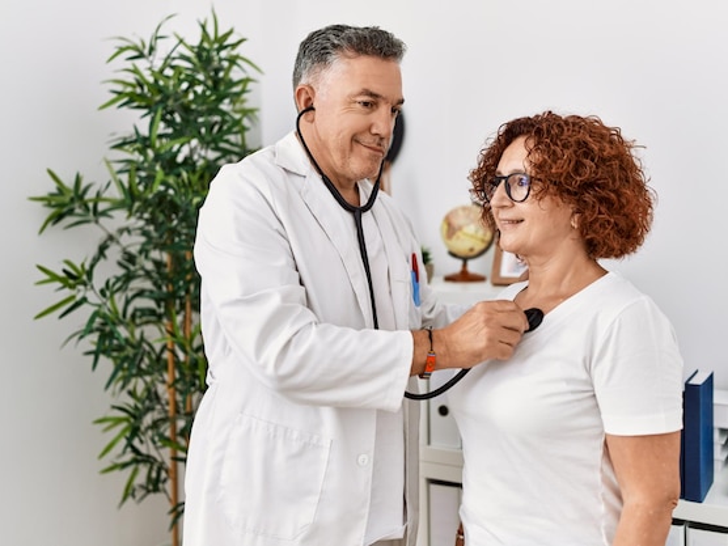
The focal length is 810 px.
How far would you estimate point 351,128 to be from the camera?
60.1 inches

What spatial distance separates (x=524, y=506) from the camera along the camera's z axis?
134 cm

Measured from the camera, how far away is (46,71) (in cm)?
239

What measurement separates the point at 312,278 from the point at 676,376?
0.64m

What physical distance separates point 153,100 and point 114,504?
4.37 ft

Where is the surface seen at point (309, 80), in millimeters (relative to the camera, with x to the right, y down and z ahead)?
(-105, -372, 1569)

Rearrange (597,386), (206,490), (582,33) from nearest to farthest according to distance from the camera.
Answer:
(597,386)
(206,490)
(582,33)

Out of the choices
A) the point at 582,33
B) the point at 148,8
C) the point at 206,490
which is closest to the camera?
the point at 206,490

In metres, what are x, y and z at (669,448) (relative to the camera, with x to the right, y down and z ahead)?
(0.47, 0.27, 1.23)

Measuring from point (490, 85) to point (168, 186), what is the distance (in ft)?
3.35

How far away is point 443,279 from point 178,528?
1332 millimetres

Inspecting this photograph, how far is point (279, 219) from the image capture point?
146 centimetres

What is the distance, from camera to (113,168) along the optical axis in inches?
104

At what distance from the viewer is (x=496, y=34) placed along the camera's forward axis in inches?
96.3

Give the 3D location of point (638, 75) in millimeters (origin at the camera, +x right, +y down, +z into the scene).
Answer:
(754, -544, 2218)

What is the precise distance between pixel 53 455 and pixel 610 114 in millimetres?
1925

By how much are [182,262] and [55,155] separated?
489 mm

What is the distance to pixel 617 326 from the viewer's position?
1.25 metres

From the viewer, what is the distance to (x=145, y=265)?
9.01ft

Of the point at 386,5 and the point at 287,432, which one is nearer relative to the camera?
the point at 287,432

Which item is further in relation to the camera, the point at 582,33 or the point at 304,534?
the point at 582,33

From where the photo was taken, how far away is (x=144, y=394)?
2592 mm

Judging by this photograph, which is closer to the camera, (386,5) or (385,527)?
(385,527)
